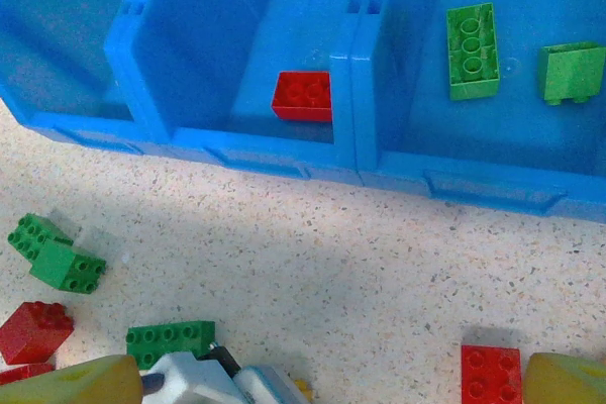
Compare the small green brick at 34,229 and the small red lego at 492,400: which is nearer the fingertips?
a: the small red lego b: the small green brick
a
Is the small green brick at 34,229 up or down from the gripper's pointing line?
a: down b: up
a
